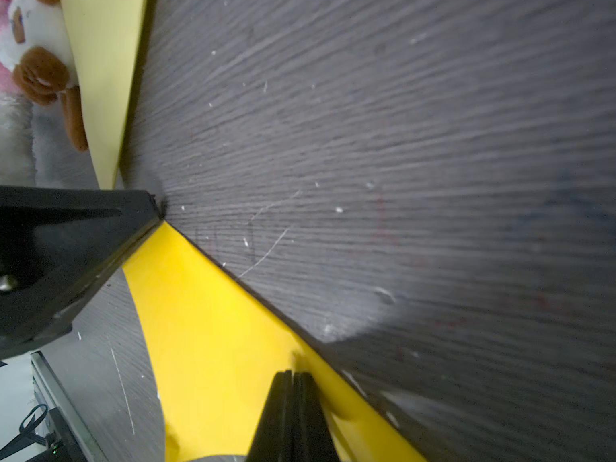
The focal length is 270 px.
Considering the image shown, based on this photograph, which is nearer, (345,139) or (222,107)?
(345,139)

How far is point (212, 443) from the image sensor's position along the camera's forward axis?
5.02 inches

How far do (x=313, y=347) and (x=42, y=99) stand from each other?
27.0 centimetres

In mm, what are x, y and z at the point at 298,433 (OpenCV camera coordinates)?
(-3, 49, 70)

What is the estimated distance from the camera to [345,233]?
0.083 metres

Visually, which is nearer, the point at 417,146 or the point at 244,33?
the point at 417,146

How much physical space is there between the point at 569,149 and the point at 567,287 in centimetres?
2.5

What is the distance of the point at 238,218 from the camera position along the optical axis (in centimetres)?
11.1

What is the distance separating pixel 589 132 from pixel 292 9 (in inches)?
3.27

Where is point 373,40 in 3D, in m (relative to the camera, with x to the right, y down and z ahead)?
(0.017, -0.048, 0.073)

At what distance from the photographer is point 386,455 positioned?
0.079 m

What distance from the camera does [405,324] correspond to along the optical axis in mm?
75

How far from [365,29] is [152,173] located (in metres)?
0.132

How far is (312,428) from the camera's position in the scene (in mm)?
70

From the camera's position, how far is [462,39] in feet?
0.202

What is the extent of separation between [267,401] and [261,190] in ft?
0.215

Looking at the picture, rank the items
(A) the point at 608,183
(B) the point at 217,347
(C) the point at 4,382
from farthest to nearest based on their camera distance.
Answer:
1. (C) the point at 4,382
2. (B) the point at 217,347
3. (A) the point at 608,183

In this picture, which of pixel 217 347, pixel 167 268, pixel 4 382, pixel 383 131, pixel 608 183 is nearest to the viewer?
pixel 608 183

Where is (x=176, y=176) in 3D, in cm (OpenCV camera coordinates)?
(-6.8, -2.6, 13.6)

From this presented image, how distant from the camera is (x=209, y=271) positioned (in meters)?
0.121

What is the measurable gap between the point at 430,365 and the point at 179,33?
0.520 feet

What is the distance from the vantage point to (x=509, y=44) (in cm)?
5.7

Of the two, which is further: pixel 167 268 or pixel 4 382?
pixel 4 382
